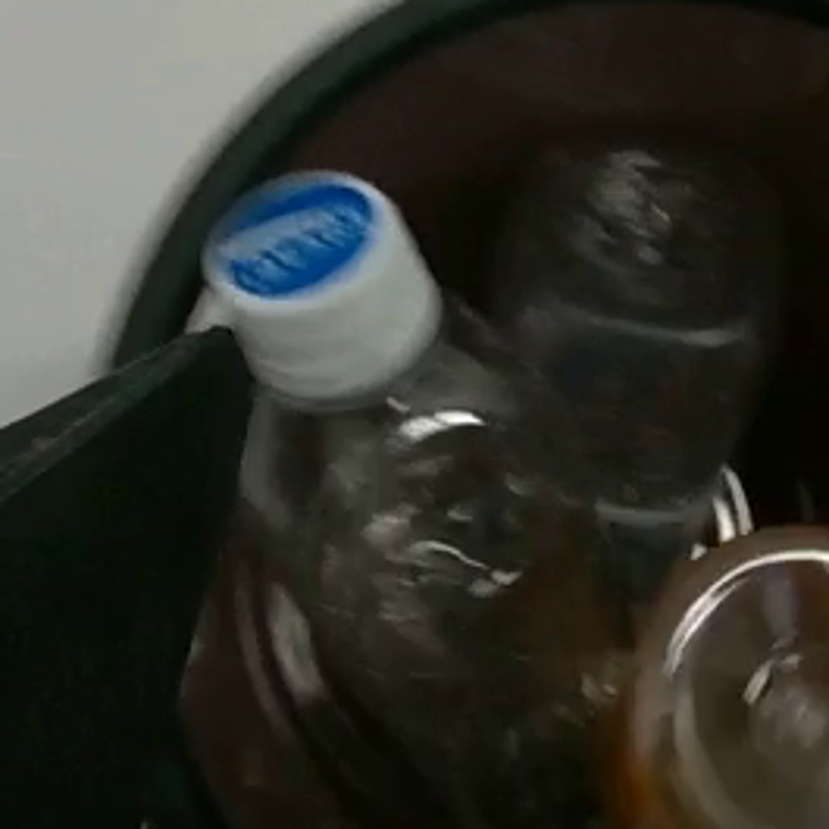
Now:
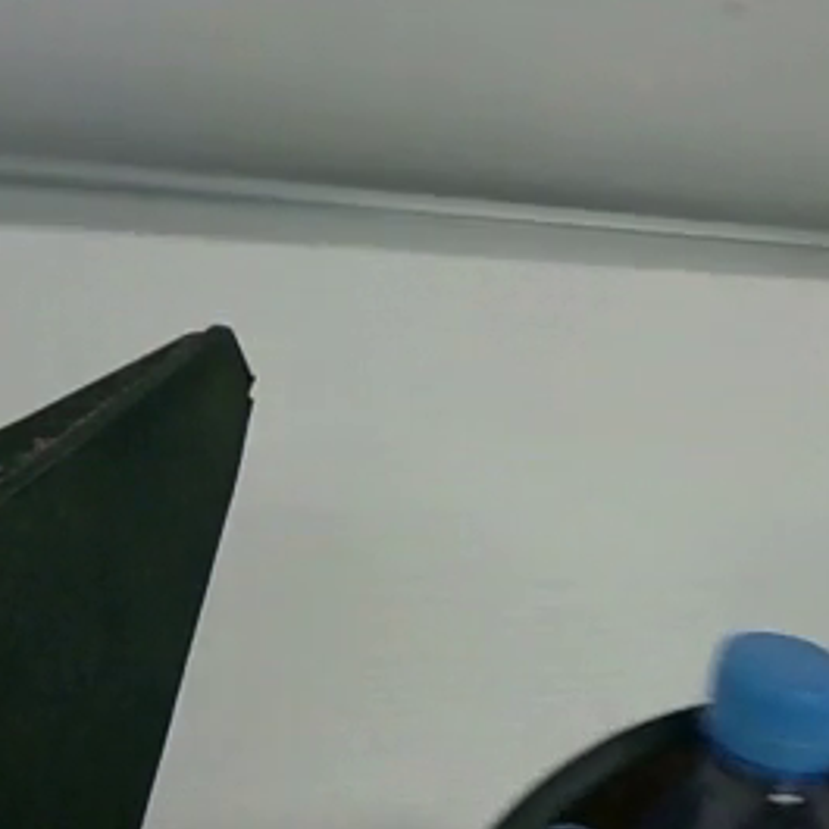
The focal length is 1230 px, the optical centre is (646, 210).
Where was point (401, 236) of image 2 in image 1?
out of view
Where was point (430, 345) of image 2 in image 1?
out of view
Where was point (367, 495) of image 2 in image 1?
out of view
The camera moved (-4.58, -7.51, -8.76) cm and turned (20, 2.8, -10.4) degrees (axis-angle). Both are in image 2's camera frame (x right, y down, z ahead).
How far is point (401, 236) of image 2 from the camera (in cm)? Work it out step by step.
Match in image 1: out of view, so can't triangulate
Estimated depth ≈ 64.5 cm
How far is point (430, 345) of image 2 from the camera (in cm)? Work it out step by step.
Match in image 1: out of view, so can't triangulate
Estimated depth ≈ 60.4 cm
